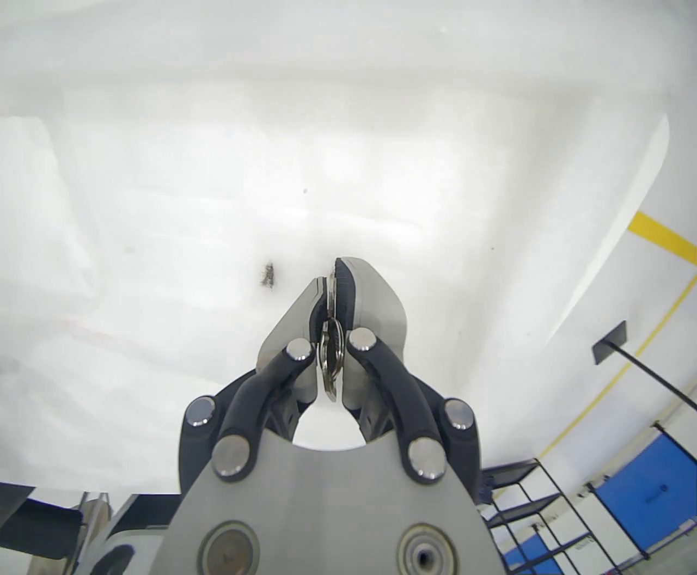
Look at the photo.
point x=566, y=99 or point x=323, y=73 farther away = point x=566, y=99
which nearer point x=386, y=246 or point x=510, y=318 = point x=386, y=246
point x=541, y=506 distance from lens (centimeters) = 203.7
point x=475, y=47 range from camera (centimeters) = 16.0
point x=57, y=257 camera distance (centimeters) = 17.8
